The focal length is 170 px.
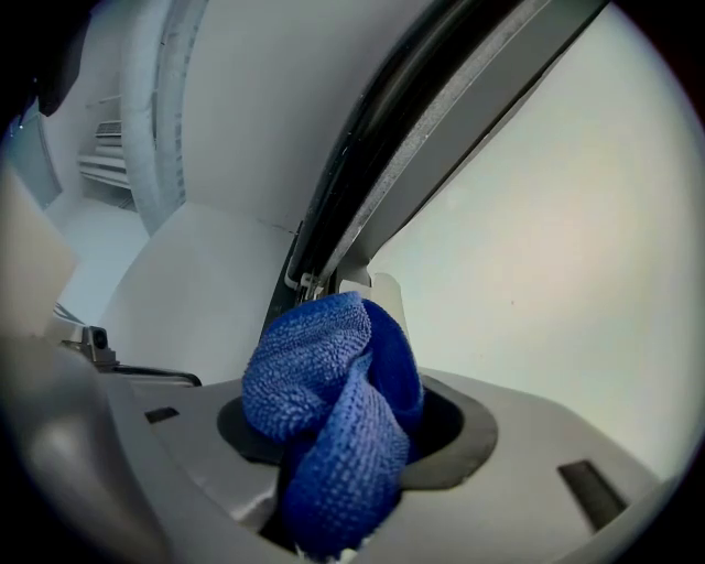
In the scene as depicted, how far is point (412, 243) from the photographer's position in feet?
0.560

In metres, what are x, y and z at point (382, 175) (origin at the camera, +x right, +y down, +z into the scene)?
(0.015, -0.057, 0.079)

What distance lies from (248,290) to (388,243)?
0.698ft

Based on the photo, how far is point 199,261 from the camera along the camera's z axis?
20.3 centimetres

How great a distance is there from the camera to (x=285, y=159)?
205mm

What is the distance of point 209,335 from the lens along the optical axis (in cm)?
16.9

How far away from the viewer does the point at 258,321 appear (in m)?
0.212

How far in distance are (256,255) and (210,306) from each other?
4.49 inches

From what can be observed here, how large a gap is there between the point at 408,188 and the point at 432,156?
0.040 meters

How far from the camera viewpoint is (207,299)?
0.188 m

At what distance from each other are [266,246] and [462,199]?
0.301 metres

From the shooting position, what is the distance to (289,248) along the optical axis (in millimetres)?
302

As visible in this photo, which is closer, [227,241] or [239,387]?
[239,387]

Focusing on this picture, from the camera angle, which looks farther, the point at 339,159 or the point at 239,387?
the point at 339,159

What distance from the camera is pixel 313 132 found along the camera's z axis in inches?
7.00

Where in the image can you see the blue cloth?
(331, 429)

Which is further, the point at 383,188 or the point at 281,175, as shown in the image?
the point at 281,175

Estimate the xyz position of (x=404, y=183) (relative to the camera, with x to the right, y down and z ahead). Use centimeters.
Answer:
(5.2, -10.2, 15.3)
